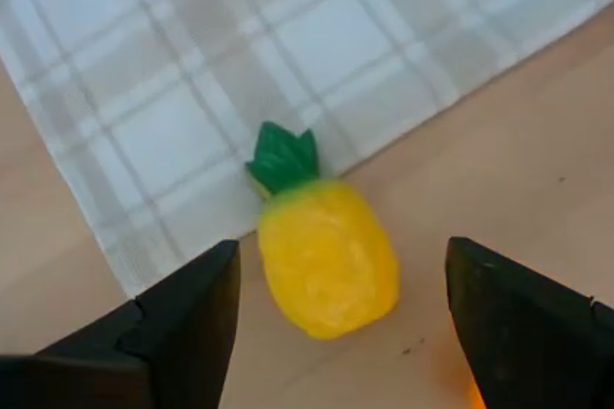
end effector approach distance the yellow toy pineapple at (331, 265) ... 4.2 cm
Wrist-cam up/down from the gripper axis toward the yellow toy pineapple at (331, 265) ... down
